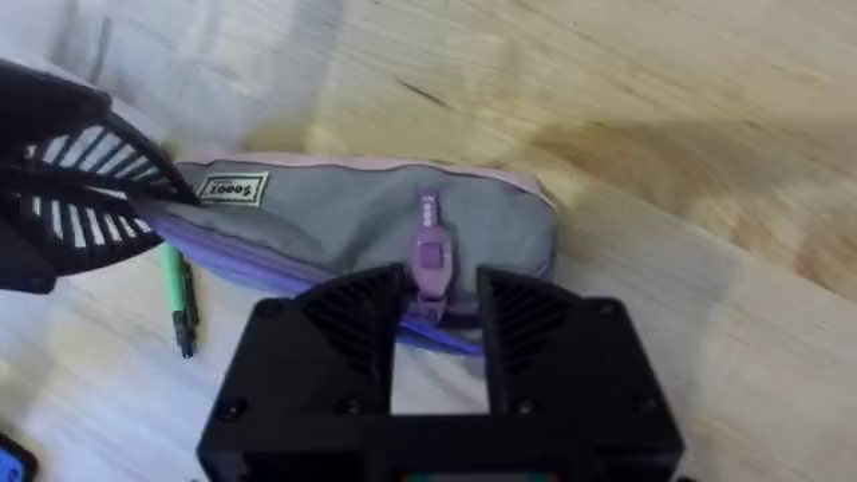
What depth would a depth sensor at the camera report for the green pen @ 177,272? 32.5 centimeters
